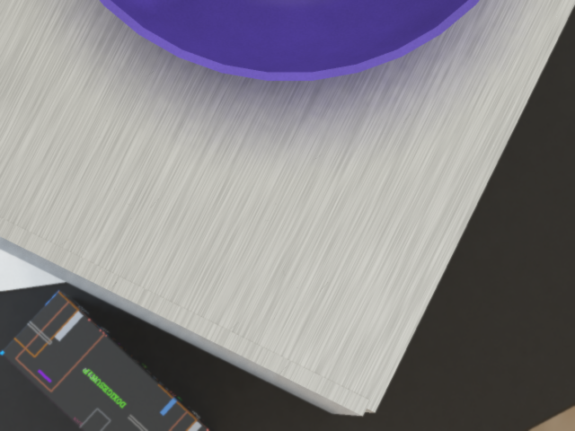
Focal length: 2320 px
Please compare the spot at pixel (342, 238) and the spot at pixel (485, 314) and say which is nearer to the camera. Answer in a sentence.
The closer one is the spot at pixel (342, 238).
camera to the spot at pixel (58, 337) distance pls
Answer in a sentence.
I'd say 1.33m.
Tell me how far into the scene the spot at pixel (481, 254) sits, measured from the camera. Tell me briefly.
Roughly 1.41m from the viewpoint.
Compute the norm of the vector from the spot at pixel (481, 254) to the spot at pixel (342, 238). Tell me briefly.
Looks like 0.56m.
